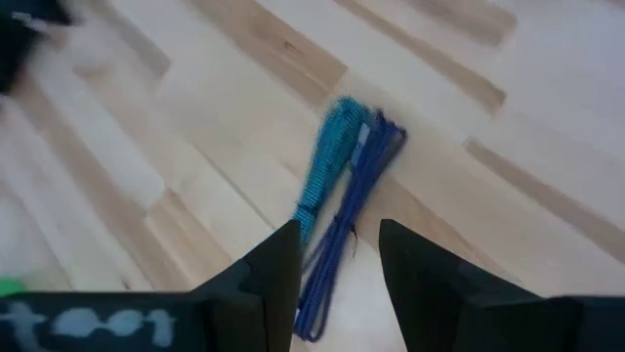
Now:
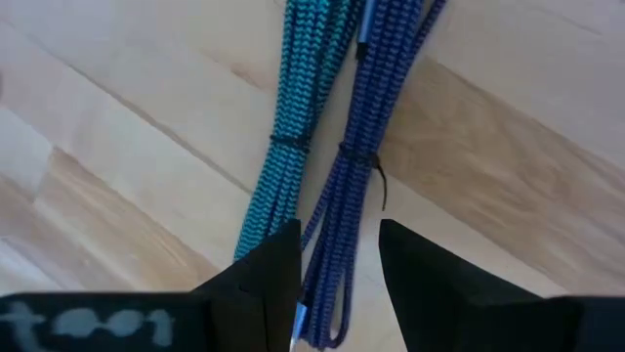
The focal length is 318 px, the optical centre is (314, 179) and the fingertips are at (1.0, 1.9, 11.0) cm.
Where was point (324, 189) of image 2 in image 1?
[322, 239]
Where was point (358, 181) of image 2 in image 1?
[340, 237]
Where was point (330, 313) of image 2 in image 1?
[313, 320]
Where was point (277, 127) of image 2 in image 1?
[302, 201]
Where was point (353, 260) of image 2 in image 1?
[332, 287]
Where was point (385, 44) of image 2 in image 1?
[366, 164]
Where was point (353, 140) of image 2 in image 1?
[340, 214]
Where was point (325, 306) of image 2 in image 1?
[310, 313]
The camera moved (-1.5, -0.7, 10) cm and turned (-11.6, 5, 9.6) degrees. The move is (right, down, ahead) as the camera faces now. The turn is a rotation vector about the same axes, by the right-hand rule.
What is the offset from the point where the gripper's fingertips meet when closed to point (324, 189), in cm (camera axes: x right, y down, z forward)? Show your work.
Match in image 1: (322, 239)
Lens distortion: small
With the camera's turn undone = (322, 239) rotated by (11.6, -5, -9.6) degrees = (299, 174)
Disparity in x = 299 − 324 = -25 px
Pixels from centre = 299 − 314 = -15 px
Depth = (focal length × move right − pixels from centre × move ahead) / disparity = (318 × (-1.5) − (-15) × 10) / (-25) = (-477 − (-150)) / (-25) = -327 / (-25) = 13.1 cm
Right of the camera = (x − centre x) × depth / focal length = (324 − 314) × 13.1 / 318 = 0.4 cm
Down from the camera = (y − centre y) × depth / focal length = (189 − 179) × 13.1 / 318 = 0.4 cm
From the fingertips = (right, down, depth) − fingertips = (0.4, 0.4, 13.1) − (1.0, 1.9, 11.0) = (-0.6, -1.5, 2.1) cm
Between the fingers? no
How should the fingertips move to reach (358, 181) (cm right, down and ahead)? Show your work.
Match in image 1: (340, 237)
Lens distortion: small
With the camera's turn undone = (340, 237) rotated by (11.6, -5, -9.6) degrees = (316, 169)
Disparity in x = 316 − 358 = -42 px
Pixels from centre = 316 − 314 = 2 px
Depth = (focal length × move right − pixels from centre × move ahead) / disparity = (318 × (-1.5) − 2 × 10) / (-42) = (-477 − 20) / (-42) = -497 / (-42) = 11.8 cm
Right of the camera = (x − centre x) × depth / focal length = (358 − 314) × 11.8 / 318 = 1.6 cm
Down from the camera = (y − centre y) × depth / focal length = (181 − 179) × 11.8 / 318 = 0.1 cm
From the fingertips = (right, down, depth) − fingertips = (1.6, 0.1, 11.8) − (1.0, 1.9, 11.0) = (0.6, -1.8, 0.8) cm
Between the fingers? maybe
